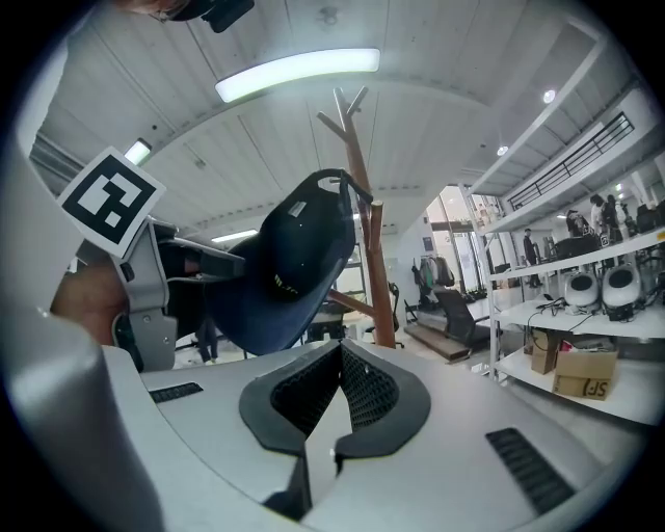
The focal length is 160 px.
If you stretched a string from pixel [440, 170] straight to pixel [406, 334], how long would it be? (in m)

3.265 metres.

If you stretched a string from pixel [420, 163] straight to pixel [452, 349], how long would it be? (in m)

2.751 metres.

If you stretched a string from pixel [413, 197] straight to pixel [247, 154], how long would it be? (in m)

2.882 metres.

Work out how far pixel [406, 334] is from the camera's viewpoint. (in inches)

122.1 inches.

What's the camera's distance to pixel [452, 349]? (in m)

1.651 metres.

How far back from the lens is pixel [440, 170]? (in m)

2.188 metres.

